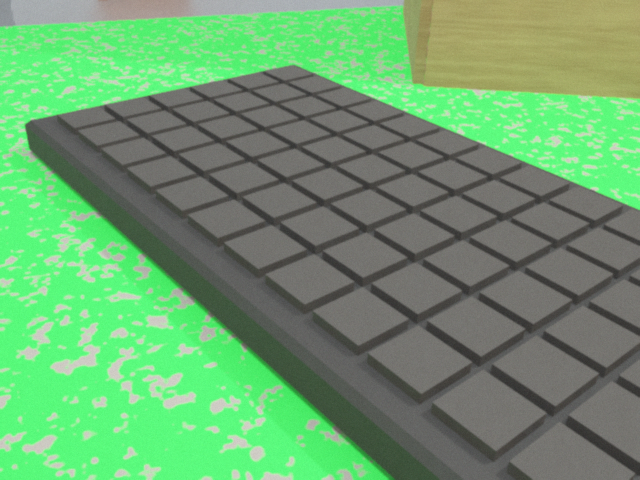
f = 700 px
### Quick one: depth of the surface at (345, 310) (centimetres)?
About 16.6cm.

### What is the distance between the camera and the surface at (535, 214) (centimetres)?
About 21.0cm.

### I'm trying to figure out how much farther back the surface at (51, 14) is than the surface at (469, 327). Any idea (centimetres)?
About 297.0cm.

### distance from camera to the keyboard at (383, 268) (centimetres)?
About 18.2cm.

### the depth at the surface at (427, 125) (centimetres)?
About 26.8cm.

